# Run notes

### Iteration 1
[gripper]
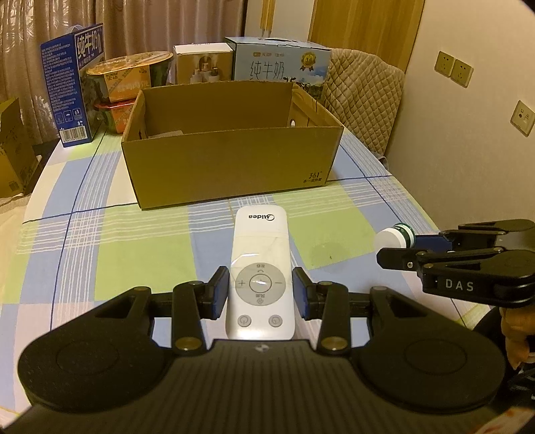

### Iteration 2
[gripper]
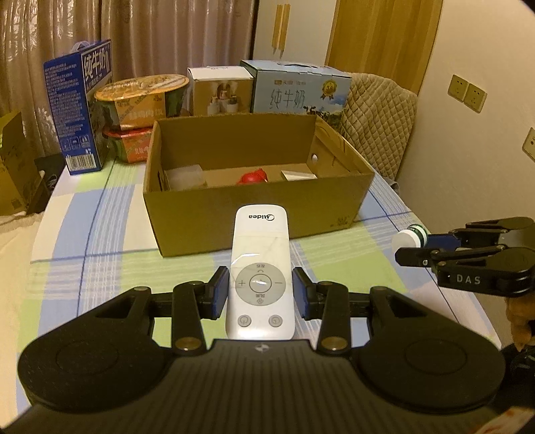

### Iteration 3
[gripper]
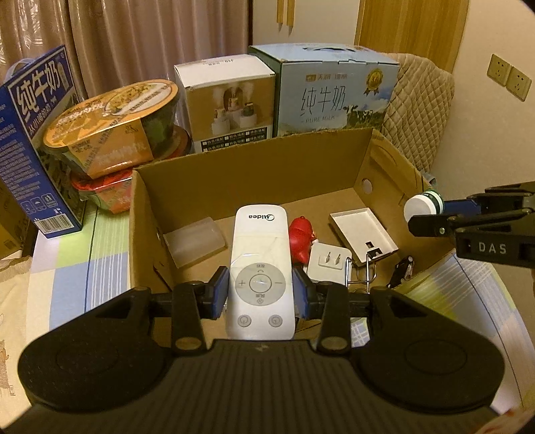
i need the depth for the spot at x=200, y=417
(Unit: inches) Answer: approx. 1.4 inches
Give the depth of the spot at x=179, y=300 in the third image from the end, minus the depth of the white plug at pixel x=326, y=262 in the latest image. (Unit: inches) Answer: -8.3 inches
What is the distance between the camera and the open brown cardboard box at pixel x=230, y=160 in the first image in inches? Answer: approx. 13.8 inches
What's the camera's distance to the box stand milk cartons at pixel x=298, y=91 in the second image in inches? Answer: approx. 21.1 inches
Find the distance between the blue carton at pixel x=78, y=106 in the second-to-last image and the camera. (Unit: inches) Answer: approx. 14.2 inches
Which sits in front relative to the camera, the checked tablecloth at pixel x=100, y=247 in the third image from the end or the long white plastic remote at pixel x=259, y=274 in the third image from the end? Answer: the long white plastic remote
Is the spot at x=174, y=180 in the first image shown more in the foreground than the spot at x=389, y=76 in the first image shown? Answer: yes
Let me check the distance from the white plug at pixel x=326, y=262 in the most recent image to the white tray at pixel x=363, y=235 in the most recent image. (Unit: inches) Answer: approx. 3.5 inches
